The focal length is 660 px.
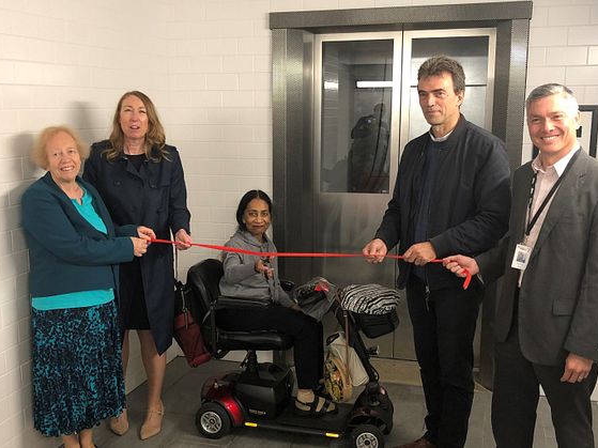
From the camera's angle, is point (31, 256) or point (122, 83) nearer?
point (31, 256)

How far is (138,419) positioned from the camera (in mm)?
3731

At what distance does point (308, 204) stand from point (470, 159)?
173cm

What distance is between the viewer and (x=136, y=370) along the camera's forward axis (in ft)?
13.6

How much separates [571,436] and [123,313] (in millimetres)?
2200

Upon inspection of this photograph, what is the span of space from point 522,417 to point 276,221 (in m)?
2.12

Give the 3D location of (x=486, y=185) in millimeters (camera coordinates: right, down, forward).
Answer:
(796, -164, 2815)

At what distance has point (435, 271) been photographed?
9.56 feet

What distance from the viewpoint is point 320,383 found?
11.4 feet

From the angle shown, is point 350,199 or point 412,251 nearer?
point 412,251

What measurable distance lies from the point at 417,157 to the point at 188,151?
1.83m

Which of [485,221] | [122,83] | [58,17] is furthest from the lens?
[122,83]

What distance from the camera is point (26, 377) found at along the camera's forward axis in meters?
3.17

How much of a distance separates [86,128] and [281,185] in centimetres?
125

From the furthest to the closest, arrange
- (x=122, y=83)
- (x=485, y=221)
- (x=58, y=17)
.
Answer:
(x=122, y=83), (x=58, y=17), (x=485, y=221)

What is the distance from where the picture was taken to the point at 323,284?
349cm

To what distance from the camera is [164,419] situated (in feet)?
12.3

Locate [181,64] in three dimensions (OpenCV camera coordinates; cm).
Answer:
(-76, -103, 430)

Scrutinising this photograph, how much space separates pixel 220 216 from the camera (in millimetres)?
4379

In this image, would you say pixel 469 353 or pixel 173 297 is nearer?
pixel 469 353

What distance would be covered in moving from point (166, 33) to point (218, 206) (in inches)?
45.7

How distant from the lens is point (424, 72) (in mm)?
2817

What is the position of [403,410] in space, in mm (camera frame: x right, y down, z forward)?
(603, 1069, 3812)
